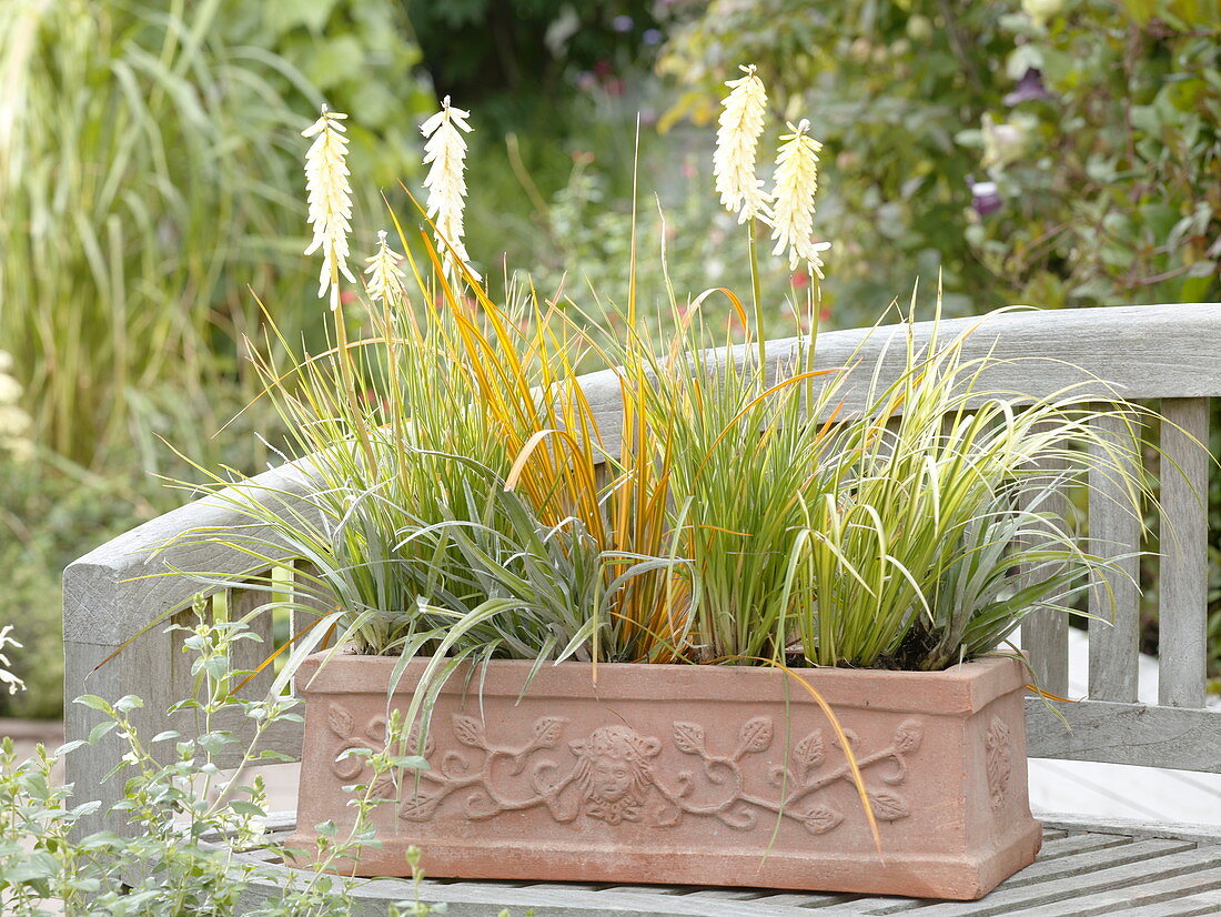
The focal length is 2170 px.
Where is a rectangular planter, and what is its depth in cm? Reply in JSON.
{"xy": [687, 777], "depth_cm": 174.5}
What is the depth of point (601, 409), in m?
2.04
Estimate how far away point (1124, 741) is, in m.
1.95
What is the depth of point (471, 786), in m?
1.78
